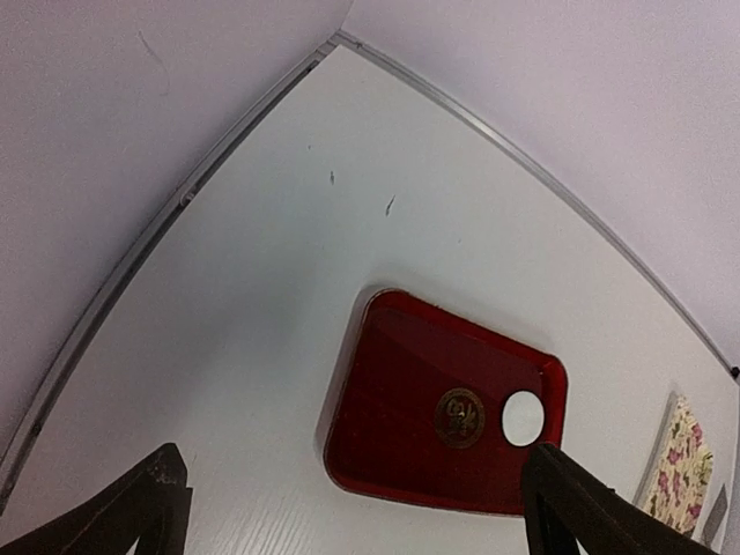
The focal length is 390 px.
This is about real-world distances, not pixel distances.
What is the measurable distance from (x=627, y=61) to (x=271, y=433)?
1.794 ft

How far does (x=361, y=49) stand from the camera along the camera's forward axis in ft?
1.590

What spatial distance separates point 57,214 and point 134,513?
18.3 centimetres

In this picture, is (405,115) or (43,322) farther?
(405,115)

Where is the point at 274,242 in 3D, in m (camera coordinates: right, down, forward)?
(-0.072, -0.024, 0.327)

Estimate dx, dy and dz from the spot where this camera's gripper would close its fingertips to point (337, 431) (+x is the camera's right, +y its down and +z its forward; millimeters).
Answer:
(-18, 73, 194)

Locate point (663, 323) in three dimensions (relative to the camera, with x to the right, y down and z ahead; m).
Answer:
(0.501, 0.087, 0.515)

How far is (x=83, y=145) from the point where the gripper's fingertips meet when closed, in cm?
20.6

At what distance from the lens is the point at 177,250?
29.4 cm

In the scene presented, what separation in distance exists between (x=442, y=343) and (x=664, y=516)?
47.9 centimetres

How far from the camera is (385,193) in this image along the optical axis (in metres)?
0.387

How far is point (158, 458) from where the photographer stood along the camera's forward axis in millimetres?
80

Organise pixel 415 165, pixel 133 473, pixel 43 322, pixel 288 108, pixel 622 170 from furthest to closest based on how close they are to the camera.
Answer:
pixel 622 170
pixel 415 165
pixel 288 108
pixel 43 322
pixel 133 473

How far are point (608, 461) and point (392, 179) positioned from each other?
426mm

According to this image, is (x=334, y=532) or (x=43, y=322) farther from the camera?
(x=334, y=532)

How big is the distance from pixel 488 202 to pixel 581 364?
0.732ft

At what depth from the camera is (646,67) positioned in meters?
0.346

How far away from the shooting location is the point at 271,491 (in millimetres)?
256

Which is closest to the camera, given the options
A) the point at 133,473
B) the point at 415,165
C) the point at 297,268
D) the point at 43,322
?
the point at 133,473

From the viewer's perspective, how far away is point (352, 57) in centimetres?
45.0

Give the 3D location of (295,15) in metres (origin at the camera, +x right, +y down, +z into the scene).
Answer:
(-0.064, -0.252, 0.330)

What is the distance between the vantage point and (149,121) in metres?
0.221

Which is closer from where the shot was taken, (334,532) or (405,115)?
(334,532)

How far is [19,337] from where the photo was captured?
0.607 ft

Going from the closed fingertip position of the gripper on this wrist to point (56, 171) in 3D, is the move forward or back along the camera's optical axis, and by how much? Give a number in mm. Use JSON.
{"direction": "forward", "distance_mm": 63}

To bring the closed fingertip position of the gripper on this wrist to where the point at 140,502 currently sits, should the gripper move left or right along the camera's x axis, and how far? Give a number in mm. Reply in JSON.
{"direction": "left", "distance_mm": 49}

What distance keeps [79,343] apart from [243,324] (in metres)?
0.133
